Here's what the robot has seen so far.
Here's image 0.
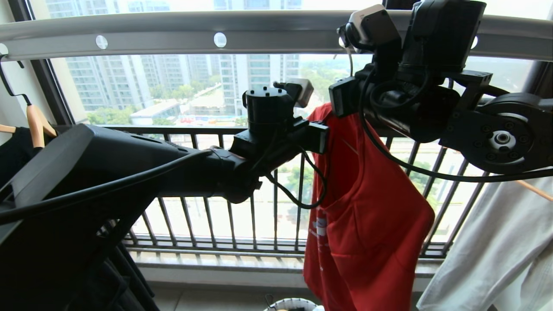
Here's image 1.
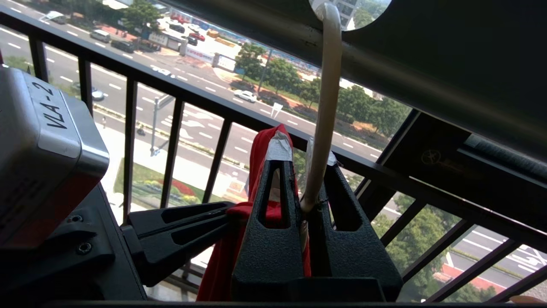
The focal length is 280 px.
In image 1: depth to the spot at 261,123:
0.54 metres
